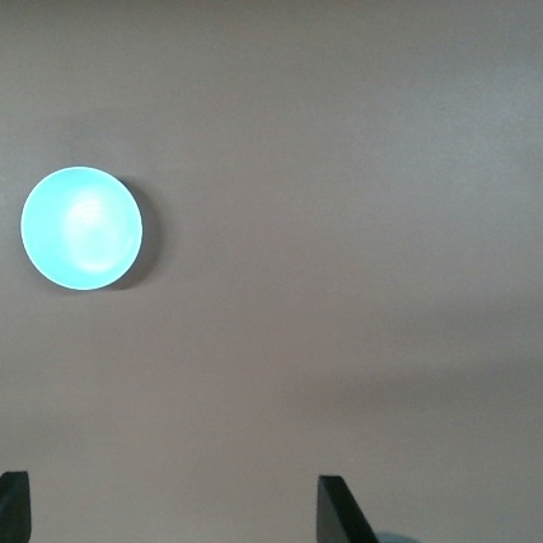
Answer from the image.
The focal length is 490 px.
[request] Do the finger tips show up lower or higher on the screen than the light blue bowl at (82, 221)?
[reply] lower
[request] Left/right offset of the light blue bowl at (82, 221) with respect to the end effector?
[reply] left by 12 cm
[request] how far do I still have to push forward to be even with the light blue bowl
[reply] 37 cm
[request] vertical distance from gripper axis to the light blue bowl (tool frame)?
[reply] up by 11 cm
